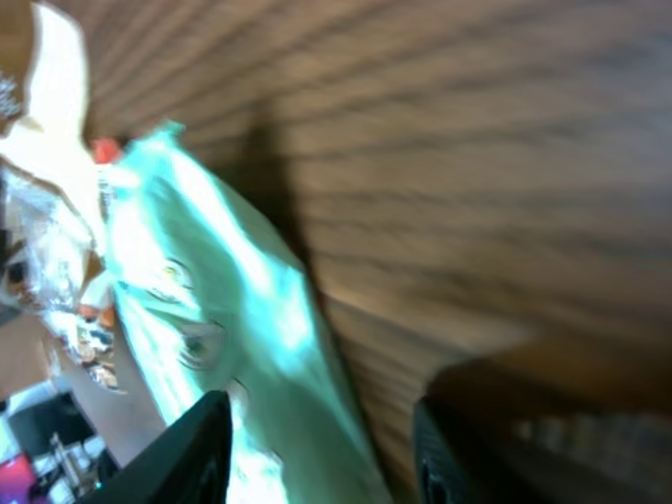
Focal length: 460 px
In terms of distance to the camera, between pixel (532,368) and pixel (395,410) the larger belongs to pixel (395,410).
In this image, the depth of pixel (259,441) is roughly 108 millimeters.
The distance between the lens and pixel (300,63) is 84 millimeters.
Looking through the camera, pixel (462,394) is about 83 millimeters away.
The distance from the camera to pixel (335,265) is 97 millimeters.
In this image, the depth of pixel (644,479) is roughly 63 millimeters.
